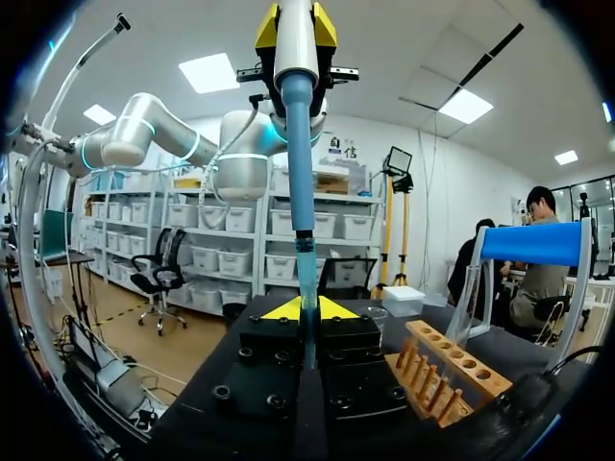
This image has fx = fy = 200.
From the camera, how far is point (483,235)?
about 327 millimeters
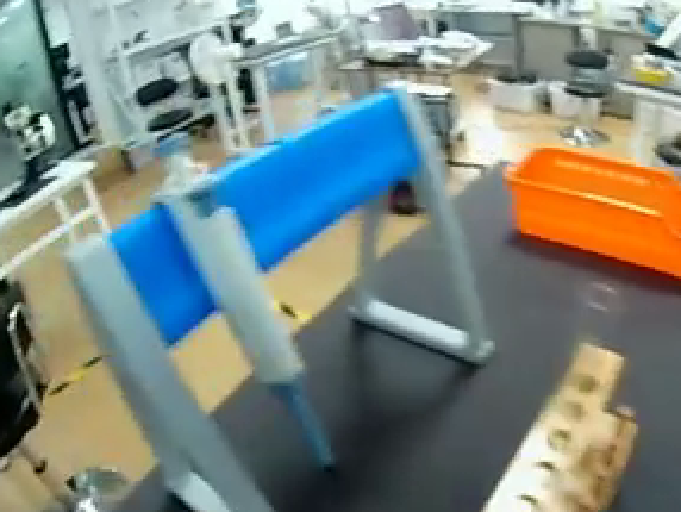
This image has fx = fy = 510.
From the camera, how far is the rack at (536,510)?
about 261 millimeters
